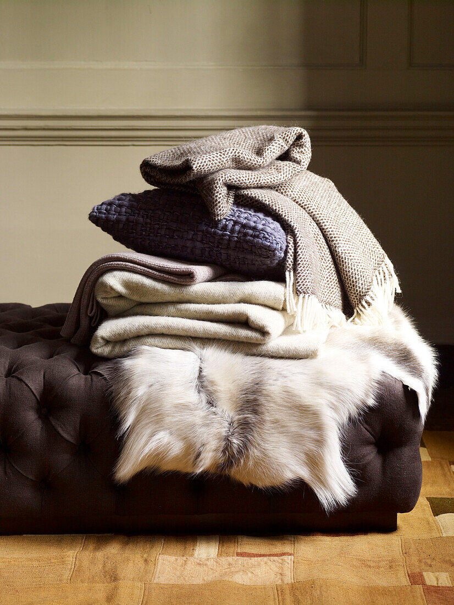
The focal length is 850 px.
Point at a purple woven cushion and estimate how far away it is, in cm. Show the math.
Location: (194, 232)
Edges: (94, 209), (284, 250)
Size in the image = sqrt((284 - 94)^2 + (250 - 209)^2) = 194 px
Real size ≈ 45.6 cm
Distance from the camera = focal length * real size / size in the image = 850 * 45.6 / 194 = 199.8 cm
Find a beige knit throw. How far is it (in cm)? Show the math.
Location: (302, 214)
Edges: (194, 139), (388, 308)
Size in the image = sqrt((388 - 194)^2 + (308 - 139)^2) = 257 px
Real size ≈ 62.2 cm
Distance from the camera = focal length * real size / size in the image = 850 * 62.2 / 257 = 205.7 cm
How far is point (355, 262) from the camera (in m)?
2.07
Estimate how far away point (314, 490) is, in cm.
182.3
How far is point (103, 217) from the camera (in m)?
2.05
